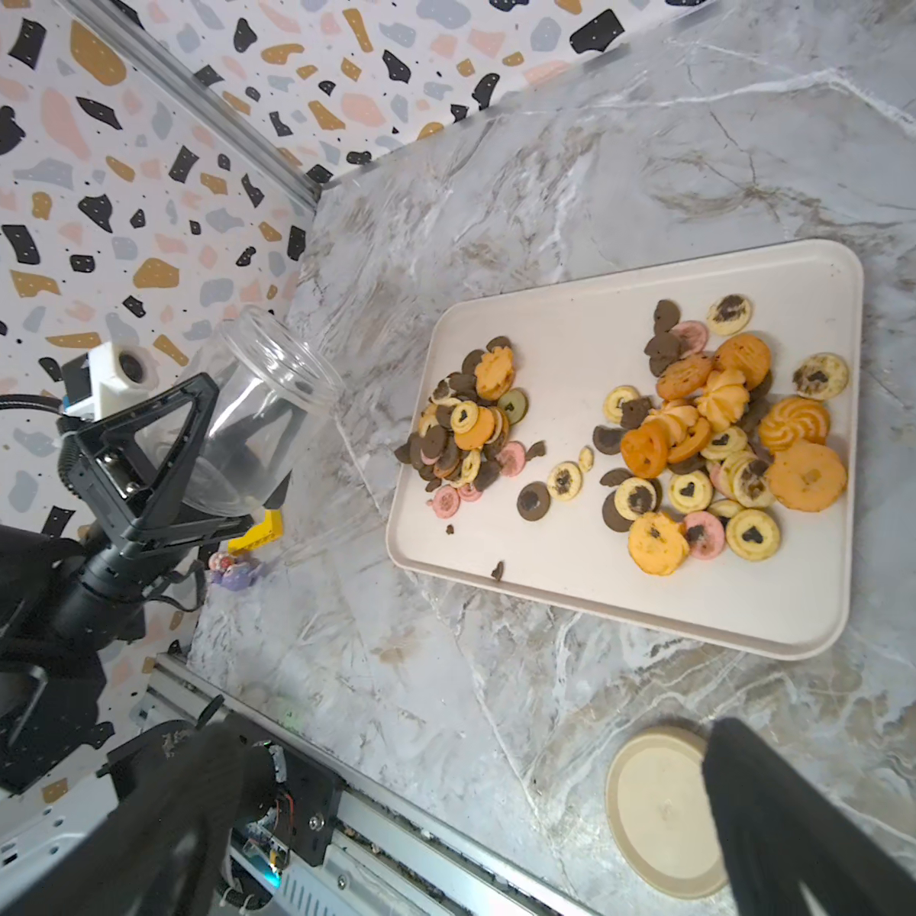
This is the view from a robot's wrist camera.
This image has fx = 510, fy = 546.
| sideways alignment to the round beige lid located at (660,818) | 11.1cm to the right |
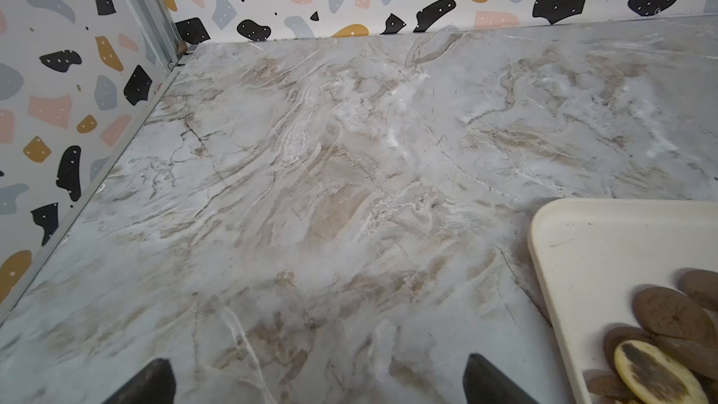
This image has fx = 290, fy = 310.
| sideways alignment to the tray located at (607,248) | 17.4cm to the right |
